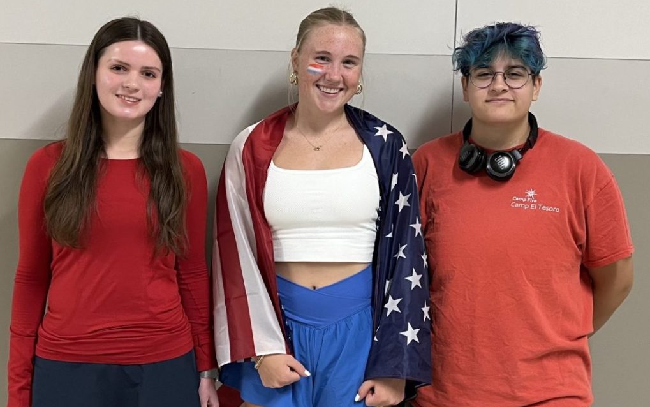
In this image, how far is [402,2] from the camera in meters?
1.92

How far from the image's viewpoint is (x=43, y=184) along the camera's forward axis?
1555 mm

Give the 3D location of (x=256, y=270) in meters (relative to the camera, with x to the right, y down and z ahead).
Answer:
(-0.18, 0.18, 1.63)

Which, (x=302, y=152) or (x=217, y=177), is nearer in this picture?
(x=302, y=152)

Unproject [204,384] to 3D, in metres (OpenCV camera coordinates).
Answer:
(-0.33, 0.49, 1.68)

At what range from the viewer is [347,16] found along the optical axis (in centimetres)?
165

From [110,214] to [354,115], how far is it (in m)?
0.70

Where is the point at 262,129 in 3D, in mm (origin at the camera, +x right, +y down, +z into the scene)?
(-175, -206, 1728)

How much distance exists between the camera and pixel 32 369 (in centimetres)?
157

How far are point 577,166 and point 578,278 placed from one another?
0.29 meters

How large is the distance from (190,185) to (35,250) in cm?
42

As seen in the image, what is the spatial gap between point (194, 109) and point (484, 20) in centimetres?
94

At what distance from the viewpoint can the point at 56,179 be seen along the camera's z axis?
152 cm

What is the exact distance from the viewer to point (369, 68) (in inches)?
76.4

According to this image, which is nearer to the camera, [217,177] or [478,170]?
[478,170]

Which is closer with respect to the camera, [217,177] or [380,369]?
[380,369]

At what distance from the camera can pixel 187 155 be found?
173 cm

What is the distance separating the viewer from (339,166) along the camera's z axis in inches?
64.2

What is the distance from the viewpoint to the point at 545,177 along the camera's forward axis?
5.29ft

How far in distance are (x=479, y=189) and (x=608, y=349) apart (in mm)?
811

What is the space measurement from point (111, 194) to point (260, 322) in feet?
1.64
